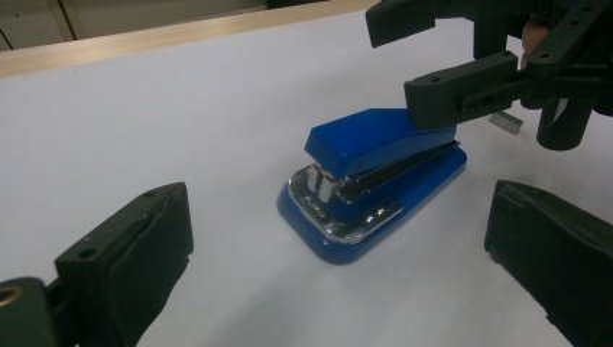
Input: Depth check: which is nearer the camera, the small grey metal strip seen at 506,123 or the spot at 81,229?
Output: spot at 81,229
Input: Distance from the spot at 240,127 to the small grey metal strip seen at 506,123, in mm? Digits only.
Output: 224
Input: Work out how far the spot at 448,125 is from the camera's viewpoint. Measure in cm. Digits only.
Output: 13.3
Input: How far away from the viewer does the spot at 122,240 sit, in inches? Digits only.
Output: 2.4
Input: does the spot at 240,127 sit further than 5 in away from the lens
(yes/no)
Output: Yes
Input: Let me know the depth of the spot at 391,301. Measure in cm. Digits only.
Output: 14.9
